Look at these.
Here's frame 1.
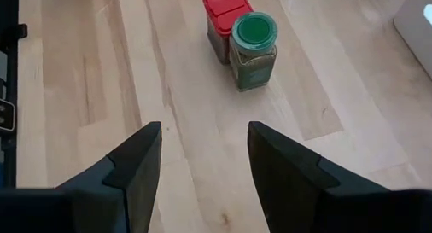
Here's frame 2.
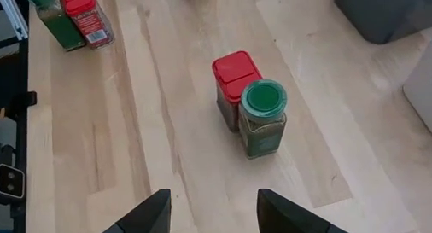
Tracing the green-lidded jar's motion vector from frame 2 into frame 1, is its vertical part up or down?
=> up
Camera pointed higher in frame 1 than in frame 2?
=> no
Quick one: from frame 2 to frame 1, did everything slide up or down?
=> up
